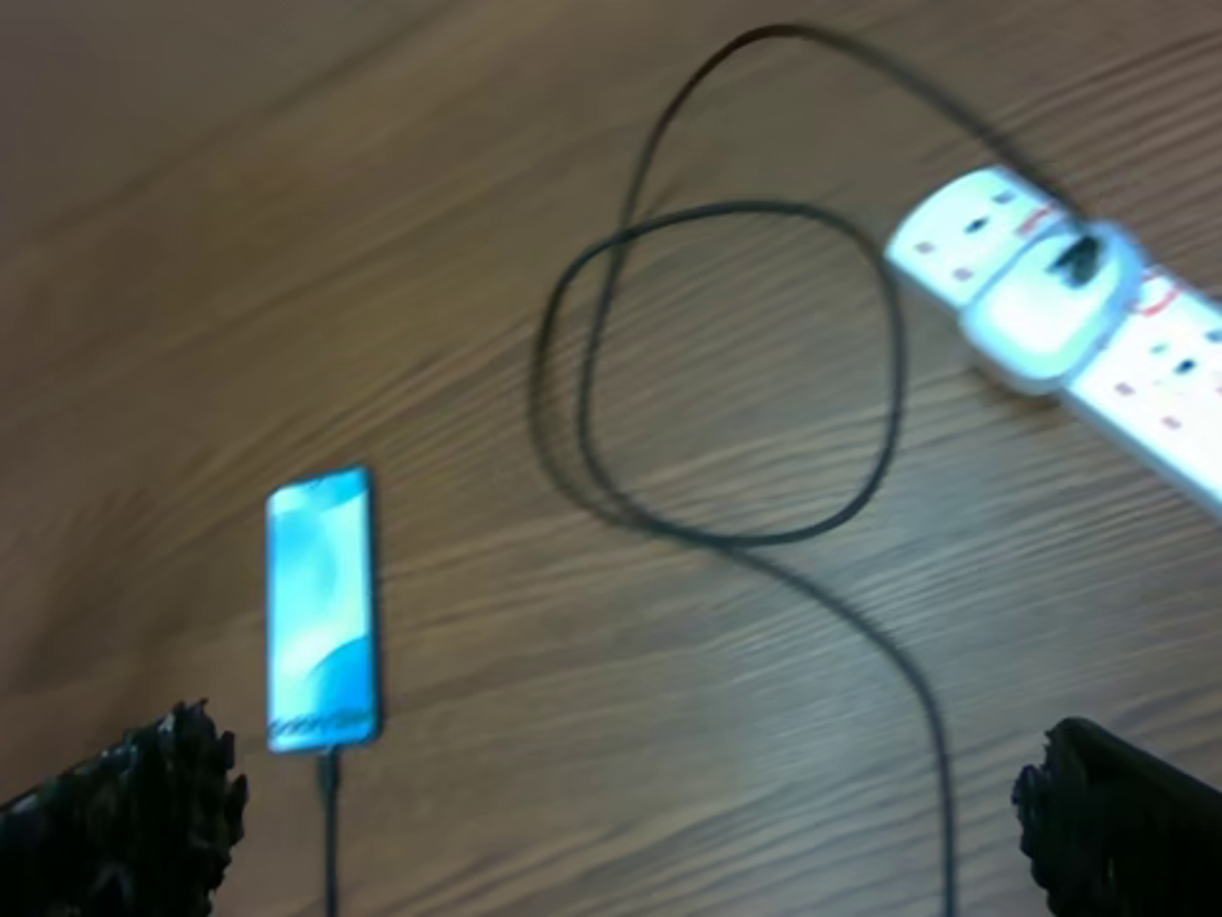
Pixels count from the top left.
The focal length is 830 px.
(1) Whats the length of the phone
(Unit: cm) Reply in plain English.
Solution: The longest visible dimension of the phone is 15.8 cm.
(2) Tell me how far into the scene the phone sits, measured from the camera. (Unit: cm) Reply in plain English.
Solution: Measured from the camera, the phone is 46.3 cm away.
